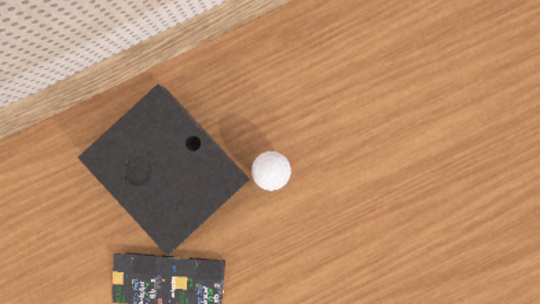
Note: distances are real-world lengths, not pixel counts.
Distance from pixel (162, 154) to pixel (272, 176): 4.4 inches
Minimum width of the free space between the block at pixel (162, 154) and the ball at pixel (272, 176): 0.2 inches
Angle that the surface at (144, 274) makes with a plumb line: 82 degrees
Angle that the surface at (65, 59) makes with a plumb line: 0 degrees
